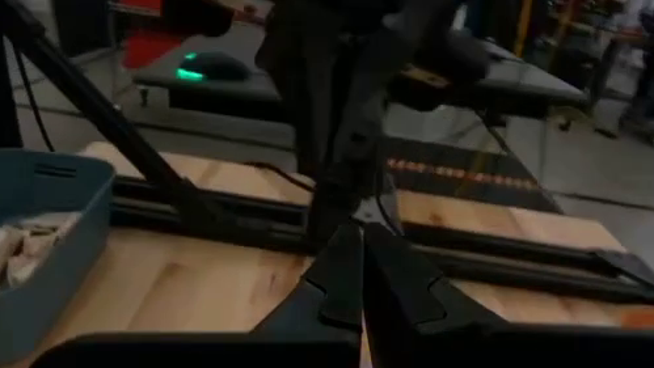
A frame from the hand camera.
Guess how far the spot at (223, 49) is from the lens. 90.0 centimetres
What's the difference between how far the spot at (138, 81) is and how far the spot at (469, 309) is from the camera? 65.5 centimetres
i need the depth for the spot at (118, 87) 297.5 centimetres
Distance to the spot at (573, 119) exceeds distance to the spot at (218, 147) by how much? 160.3 centimetres
How far off is the spot at (218, 147) from the spot at (138, 81)? 186.6 centimetres
What's the z-distance of the spot at (443, 313) from the camera? 6.3 centimetres
Distance from the spot at (443, 313) to the spot at (573, 119)? 477.0 centimetres
